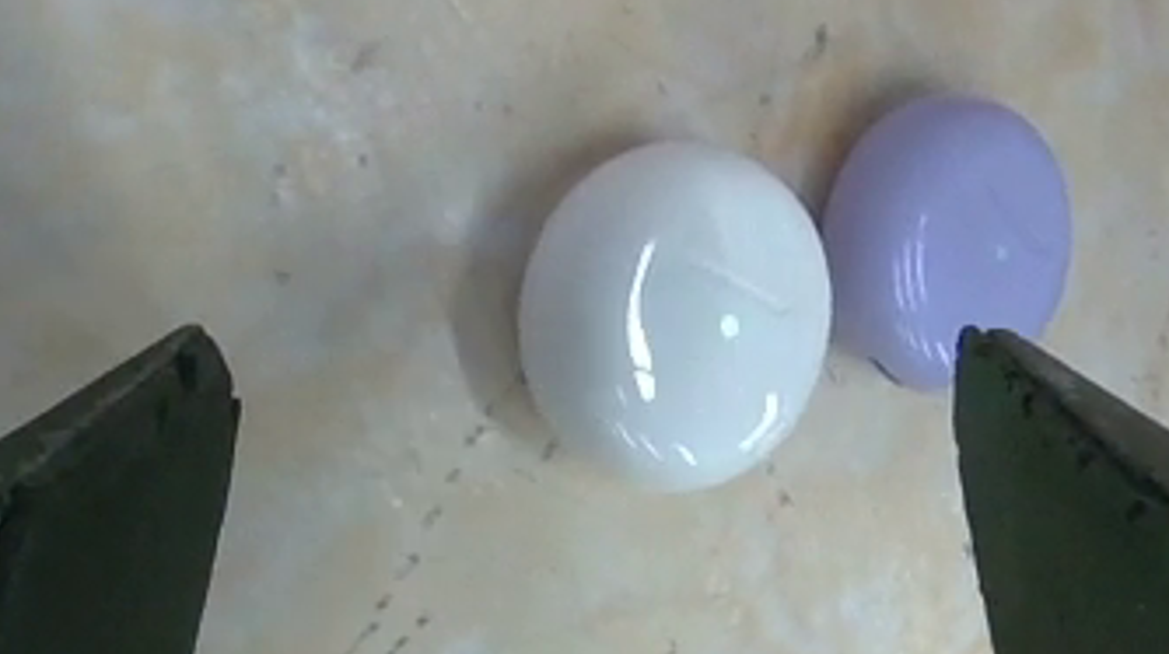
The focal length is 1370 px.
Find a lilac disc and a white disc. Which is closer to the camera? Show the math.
Lilac disc: pixel (953, 236), depth ≈ 21.6 cm
White disc: pixel (673, 313), depth ≈ 18.4 cm
Depths: 18.4 < 21.6
Closer: white disc
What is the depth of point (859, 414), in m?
0.234
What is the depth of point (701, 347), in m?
0.186
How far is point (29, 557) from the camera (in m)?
0.096
